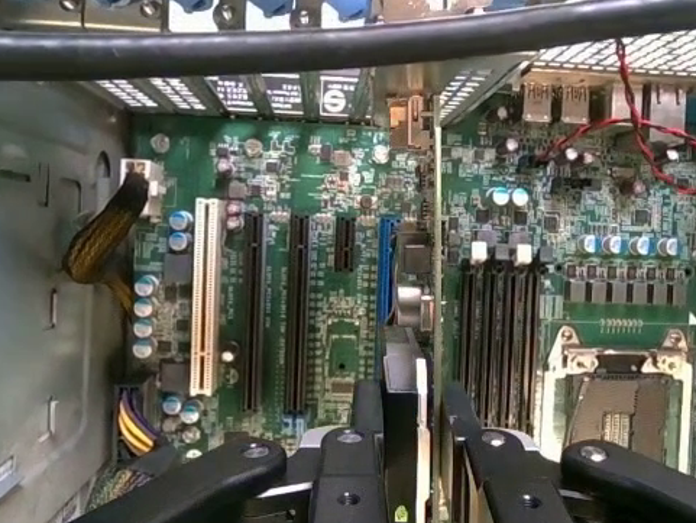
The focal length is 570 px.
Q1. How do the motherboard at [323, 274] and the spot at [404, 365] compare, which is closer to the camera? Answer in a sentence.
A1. Between the motherboard at [323, 274] and the spot at [404, 365], the lens is nearest to the spot at [404, 365].

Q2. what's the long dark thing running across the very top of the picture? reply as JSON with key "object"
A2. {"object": "thick black cable"}

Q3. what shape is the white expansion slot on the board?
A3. It's a long, narrow, straight bar.

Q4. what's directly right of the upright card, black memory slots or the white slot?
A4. the black memory slots

